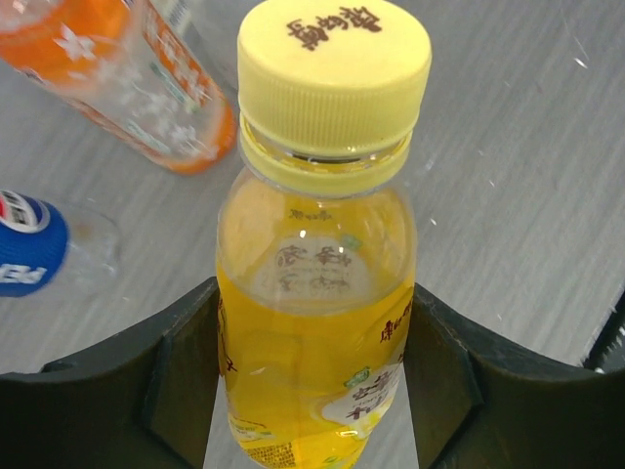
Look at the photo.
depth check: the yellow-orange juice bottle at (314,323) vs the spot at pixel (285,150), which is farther The yellow-orange juice bottle at (314,323).
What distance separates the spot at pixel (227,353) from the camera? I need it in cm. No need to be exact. 12 cm.
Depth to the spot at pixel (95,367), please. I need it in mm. 71 mm.
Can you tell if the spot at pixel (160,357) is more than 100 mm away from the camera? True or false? False.
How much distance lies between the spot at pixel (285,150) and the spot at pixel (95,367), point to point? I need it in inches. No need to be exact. 2 in.
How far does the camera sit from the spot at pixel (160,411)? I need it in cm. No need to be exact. 9 cm.
